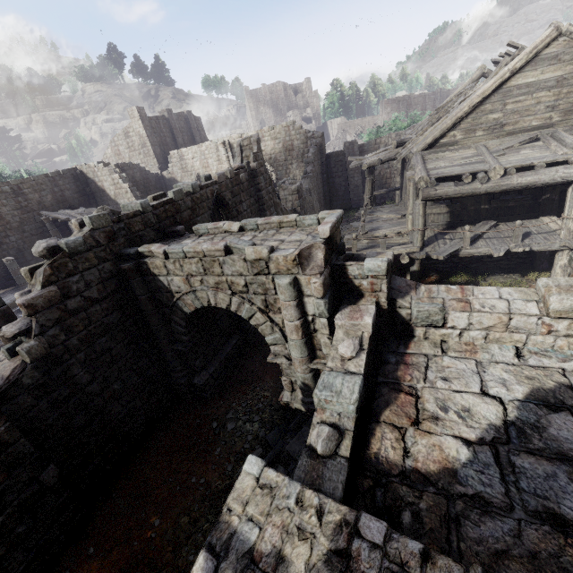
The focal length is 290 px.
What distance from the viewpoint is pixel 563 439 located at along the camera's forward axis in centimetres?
428

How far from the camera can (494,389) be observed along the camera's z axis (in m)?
5.21

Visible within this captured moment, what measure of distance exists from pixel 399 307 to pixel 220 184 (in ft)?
29.6

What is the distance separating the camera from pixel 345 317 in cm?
597

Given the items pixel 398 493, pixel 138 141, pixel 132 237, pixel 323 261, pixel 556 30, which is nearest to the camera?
pixel 398 493

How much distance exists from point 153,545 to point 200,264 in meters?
5.90

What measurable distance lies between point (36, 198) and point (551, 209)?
32.4 meters

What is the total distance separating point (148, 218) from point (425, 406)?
8.52 metres

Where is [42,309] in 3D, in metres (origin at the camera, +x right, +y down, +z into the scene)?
(-5.10, 0.48, 5.98)

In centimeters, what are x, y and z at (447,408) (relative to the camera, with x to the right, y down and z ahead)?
(285, 217, 508)

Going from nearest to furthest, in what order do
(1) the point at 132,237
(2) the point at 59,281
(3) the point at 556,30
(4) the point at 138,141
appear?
(2) the point at 59,281 < (1) the point at 132,237 < (3) the point at 556,30 < (4) the point at 138,141

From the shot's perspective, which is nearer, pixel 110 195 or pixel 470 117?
pixel 470 117

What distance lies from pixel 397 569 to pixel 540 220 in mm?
13242

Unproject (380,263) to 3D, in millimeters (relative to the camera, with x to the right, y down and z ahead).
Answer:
(1956, -473, 5934)

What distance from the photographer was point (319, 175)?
2722 centimetres

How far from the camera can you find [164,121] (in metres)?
35.5

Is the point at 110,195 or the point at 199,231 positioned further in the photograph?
the point at 110,195

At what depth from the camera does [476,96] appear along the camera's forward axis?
1048cm

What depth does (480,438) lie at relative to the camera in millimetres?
4527

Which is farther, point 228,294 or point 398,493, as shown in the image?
point 228,294

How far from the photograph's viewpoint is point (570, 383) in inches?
198

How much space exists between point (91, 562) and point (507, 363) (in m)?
9.17

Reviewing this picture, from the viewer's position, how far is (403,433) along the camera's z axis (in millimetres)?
4844
